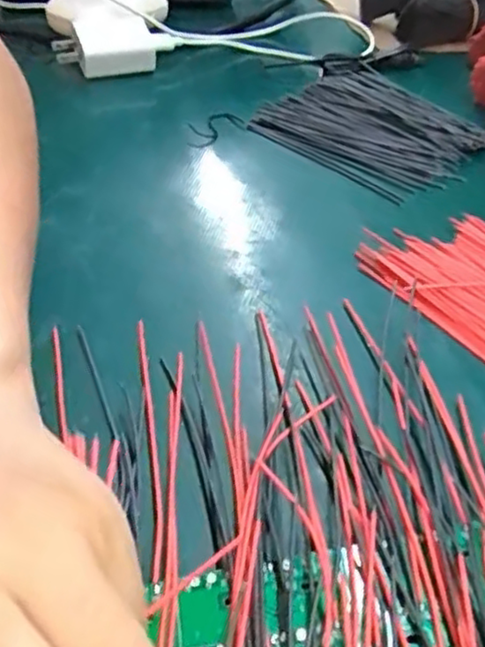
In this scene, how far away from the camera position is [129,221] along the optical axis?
34.2 cm

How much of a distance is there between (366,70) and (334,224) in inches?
7.25

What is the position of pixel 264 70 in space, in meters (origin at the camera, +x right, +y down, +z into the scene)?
(0.016, -0.181, 0.466)

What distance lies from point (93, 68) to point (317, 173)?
0.575 ft

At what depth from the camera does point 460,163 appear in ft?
1.259

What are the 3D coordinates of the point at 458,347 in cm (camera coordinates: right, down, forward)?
(9.2, 1.0, 27.6)

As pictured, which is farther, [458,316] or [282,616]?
[458,316]

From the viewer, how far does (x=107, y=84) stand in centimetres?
45.1

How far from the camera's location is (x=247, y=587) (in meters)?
0.198

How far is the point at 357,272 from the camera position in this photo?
31.3 centimetres

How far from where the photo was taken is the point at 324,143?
0.397 meters

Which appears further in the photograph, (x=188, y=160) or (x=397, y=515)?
(x=188, y=160)

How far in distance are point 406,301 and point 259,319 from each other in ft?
0.224

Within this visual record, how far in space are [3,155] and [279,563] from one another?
0.591 ft

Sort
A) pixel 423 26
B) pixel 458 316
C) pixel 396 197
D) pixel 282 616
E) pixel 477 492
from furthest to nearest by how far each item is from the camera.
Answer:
pixel 423 26, pixel 396 197, pixel 458 316, pixel 477 492, pixel 282 616

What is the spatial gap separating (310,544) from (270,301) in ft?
0.412

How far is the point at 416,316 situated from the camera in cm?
29.1

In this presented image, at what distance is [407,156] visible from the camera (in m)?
0.385

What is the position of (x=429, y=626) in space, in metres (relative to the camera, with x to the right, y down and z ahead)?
(0.053, 0.085, 0.190)

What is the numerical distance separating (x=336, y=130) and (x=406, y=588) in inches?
11.37

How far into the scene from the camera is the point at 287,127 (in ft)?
1.343

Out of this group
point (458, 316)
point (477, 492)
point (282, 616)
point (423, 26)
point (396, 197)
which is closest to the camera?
point (282, 616)

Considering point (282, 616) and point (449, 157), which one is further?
point (449, 157)
